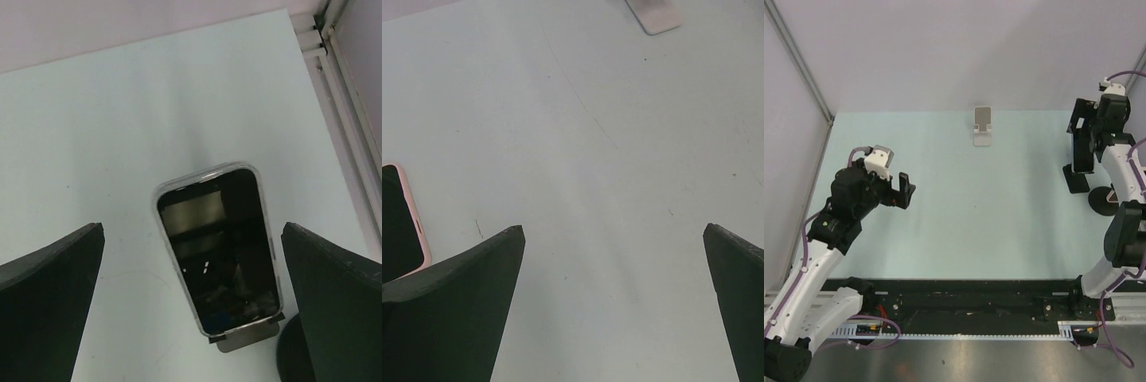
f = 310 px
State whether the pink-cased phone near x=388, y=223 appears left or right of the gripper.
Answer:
left
